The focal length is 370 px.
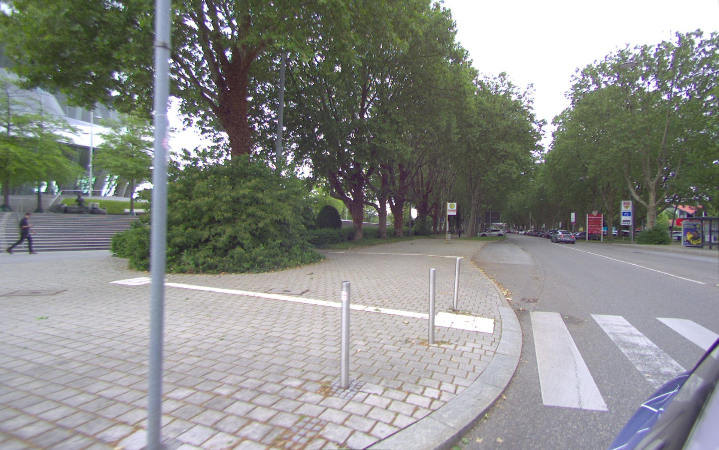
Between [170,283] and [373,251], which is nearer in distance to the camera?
[170,283]

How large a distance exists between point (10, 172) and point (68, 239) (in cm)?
1322

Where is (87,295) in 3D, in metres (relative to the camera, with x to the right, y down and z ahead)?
(-4.99, 1.34, 6.94)

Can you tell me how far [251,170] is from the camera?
1231 cm

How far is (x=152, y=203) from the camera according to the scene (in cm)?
1120

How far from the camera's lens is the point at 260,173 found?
12554 millimetres

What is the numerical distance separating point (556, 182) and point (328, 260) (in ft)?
253

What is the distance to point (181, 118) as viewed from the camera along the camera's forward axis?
233 cm

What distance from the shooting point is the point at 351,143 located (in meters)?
21.3

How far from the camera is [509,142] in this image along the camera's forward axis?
43117 mm

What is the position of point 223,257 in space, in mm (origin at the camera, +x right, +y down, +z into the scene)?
(-3912, 1057, 11059)

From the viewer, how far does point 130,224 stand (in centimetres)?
1093

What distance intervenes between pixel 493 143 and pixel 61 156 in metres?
43.6

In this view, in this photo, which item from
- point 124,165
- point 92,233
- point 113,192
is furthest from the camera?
point 113,192

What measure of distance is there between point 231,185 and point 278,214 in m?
1.76

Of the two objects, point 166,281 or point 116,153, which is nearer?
point 166,281

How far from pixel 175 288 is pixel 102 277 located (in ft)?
8.33

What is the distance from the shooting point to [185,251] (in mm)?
10934

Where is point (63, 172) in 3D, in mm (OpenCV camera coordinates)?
(-27400, -4356, 34974)

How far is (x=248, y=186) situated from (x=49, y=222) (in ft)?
67.3

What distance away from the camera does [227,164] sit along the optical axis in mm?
12562

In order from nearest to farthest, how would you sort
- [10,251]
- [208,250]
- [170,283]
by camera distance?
[170,283] → [208,250] → [10,251]
